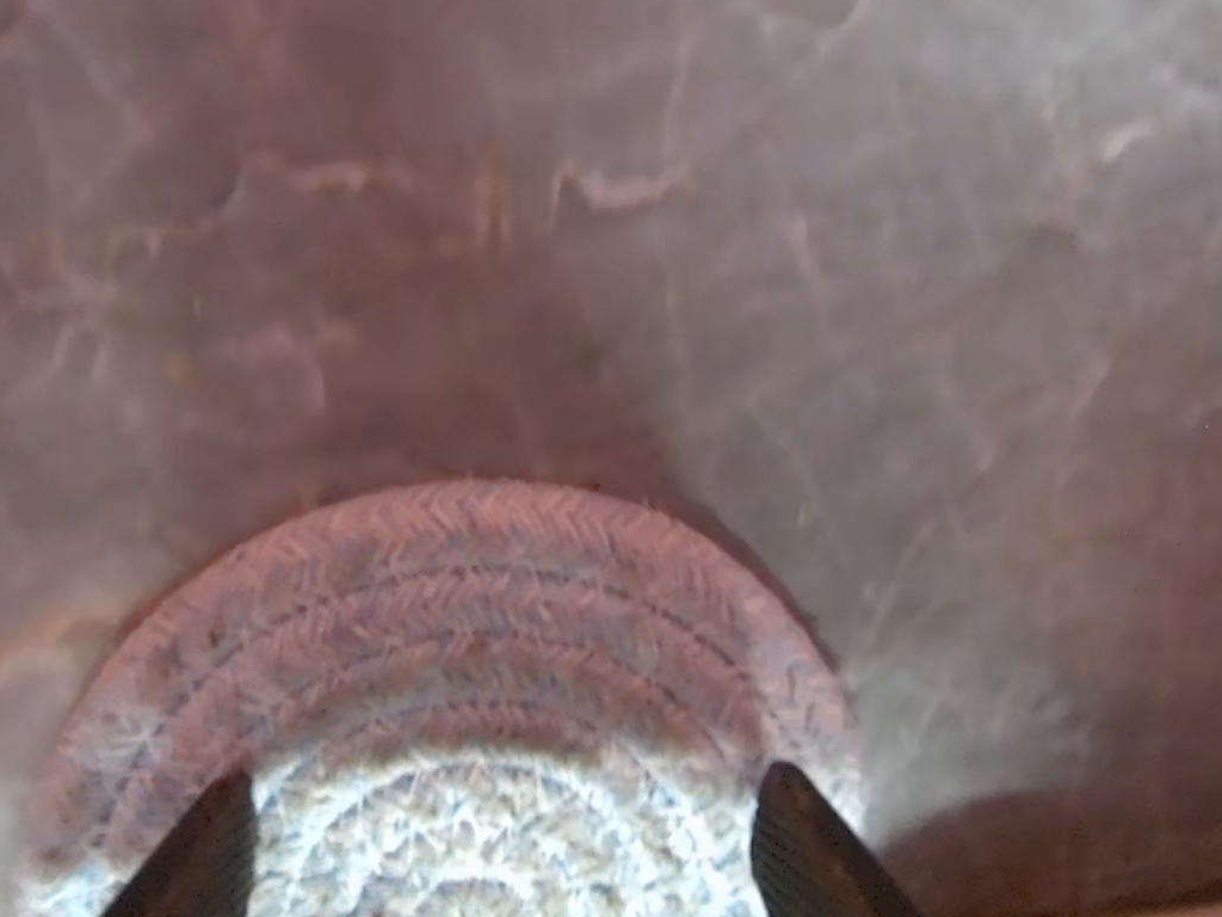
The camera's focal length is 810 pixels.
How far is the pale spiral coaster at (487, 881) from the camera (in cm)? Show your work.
Actual size ≈ 10.4 cm
Edge pixels: (44, 777), (862, 777)
Size in pixels = 862 - 44 = 818 px
Depth = focal length * actual size / size in pixels = 810 * 10.4 / 818 = 10.3 cm
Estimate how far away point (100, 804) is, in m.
0.096
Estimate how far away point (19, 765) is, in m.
0.098
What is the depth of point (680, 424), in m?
0.098
